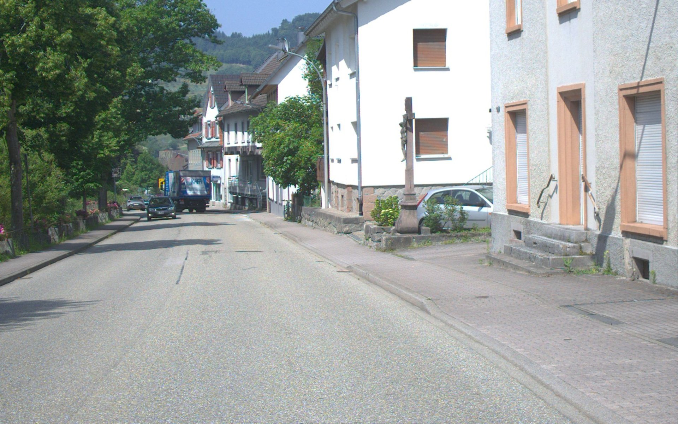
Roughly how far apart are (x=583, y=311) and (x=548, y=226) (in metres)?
8.64

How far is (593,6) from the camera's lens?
20388mm

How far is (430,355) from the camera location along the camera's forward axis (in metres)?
11.6

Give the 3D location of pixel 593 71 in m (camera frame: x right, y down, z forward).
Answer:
(4.35, -2.30, 20.56)

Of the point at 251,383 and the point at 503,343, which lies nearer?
the point at 251,383

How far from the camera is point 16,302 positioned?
19116 millimetres

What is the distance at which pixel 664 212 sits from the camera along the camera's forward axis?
17.9 metres

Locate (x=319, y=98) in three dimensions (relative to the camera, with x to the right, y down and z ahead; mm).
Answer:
(-828, -5153, 57229)

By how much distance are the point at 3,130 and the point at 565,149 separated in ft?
68.7

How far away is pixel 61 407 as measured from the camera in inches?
346

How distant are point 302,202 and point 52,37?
34573 mm

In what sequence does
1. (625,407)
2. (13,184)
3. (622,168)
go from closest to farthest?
(625,407)
(622,168)
(13,184)

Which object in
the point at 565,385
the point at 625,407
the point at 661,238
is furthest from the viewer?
the point at 661,238

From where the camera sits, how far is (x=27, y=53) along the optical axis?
33825mm

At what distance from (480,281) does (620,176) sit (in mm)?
2771

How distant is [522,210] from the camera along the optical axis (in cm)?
2532

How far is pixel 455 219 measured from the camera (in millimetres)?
31799

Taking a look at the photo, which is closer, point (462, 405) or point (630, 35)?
point (462, 405)

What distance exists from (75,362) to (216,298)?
22.4 feet

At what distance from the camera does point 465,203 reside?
104 feet

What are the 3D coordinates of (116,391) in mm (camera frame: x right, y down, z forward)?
(-1723, 1427, 9471)

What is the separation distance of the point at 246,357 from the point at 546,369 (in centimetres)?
292
